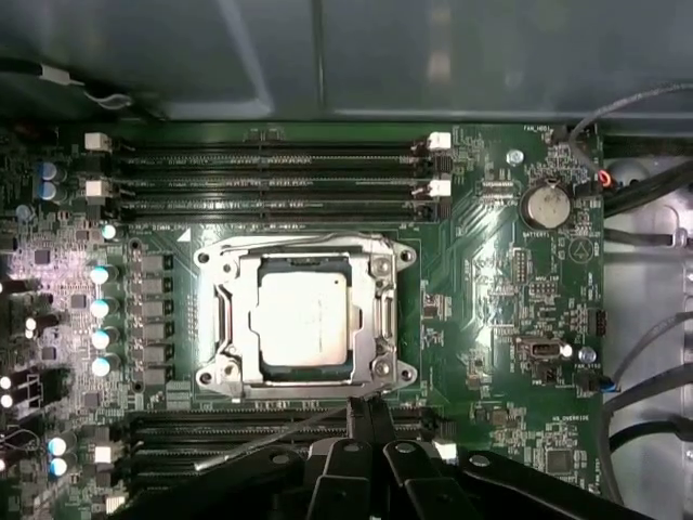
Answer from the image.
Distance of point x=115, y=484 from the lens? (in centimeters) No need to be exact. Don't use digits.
Eighteen centimetres
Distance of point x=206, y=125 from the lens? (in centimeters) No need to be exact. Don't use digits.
Twenty centimetres
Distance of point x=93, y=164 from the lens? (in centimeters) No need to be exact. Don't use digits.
Eighteen centimetres
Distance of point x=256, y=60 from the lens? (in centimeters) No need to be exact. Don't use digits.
Fourteen centimetres
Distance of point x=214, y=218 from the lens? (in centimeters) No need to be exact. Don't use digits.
Twenty centimetres
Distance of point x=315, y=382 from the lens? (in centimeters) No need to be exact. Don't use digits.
Twenty centimetres
